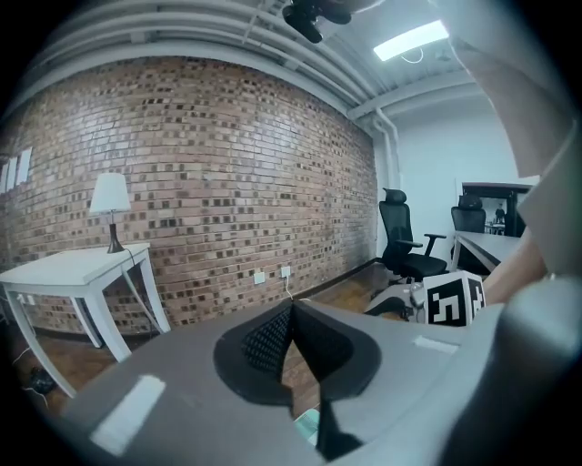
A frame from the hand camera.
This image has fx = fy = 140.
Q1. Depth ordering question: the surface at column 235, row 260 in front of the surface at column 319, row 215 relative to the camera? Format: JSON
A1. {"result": true}

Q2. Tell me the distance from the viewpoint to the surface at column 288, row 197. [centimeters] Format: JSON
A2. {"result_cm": 118.5}

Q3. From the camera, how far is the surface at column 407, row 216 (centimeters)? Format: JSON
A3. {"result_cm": 126.6}

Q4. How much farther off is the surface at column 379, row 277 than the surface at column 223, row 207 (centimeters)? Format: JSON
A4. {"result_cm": 81.7}

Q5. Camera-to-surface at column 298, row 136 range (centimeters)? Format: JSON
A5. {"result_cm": 119.2}

